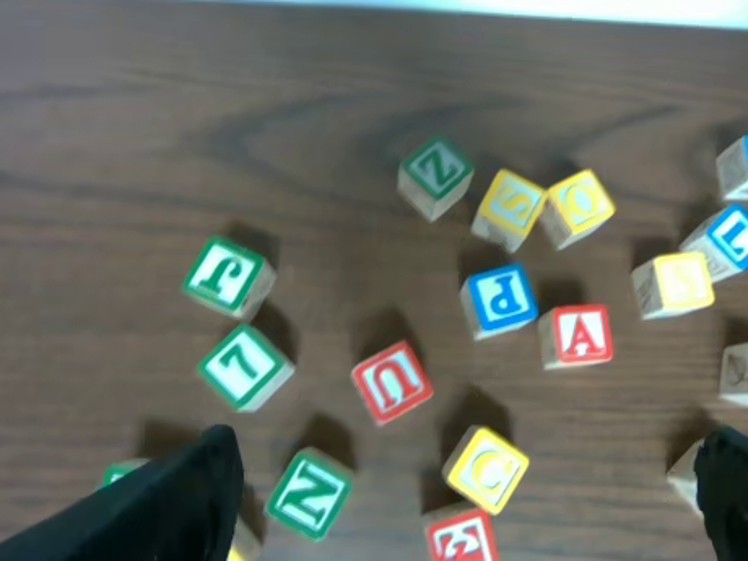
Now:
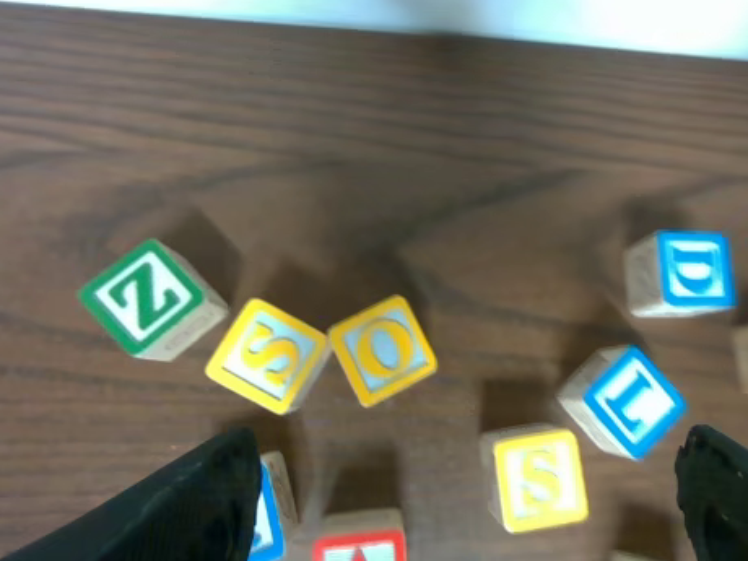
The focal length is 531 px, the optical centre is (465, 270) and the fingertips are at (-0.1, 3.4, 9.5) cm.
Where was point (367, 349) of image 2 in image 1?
[571, 200]
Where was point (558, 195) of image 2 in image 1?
[665, 122]
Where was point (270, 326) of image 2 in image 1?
[513, 184]
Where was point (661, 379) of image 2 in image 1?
out of view
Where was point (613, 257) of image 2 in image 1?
[708, 162]
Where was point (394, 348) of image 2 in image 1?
[588, 200]
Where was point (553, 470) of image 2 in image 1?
[691, 276]
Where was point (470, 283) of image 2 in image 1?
[622, 176]
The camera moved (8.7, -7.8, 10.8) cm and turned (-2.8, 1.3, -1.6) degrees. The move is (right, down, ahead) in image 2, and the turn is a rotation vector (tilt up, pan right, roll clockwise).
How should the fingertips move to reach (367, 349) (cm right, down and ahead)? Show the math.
Same point in image 1: (571, 200)
Lens distortion: small
With the camera's turn undone = (571, 200) rotated by (2.8, -1.3, 1.6) degrees = (562, 177)
Shift in x = 562 - 367 = 195 px
Pixels from centre = 562 - 465 = 97 px
Depth = (focal length * move right - pixels from centre * move ahead) / shift = (531 * 8.7 - 97 * 10.8) / 195 = (4619.7 - 1047.6) / 195 = 3572.1 / 195 = 18.3 cm
Right of the camera = (x - centre x) * depth / focal length = (367 - 465) * 18.3 / 531 = -3.4 cm
Down from the camera = (y - centre y) * depth / focal length = (349 - 270) * 18.3 / 531 = 2.7 cm
From the fingertips = (right, down, depth) - fingertips = (-3.4, 2.7, 18.3) - (-0.1, 3.4, 9.5) = (-3.3, -0.7, 8.8) cm
Is that point where the fingertips would close? no
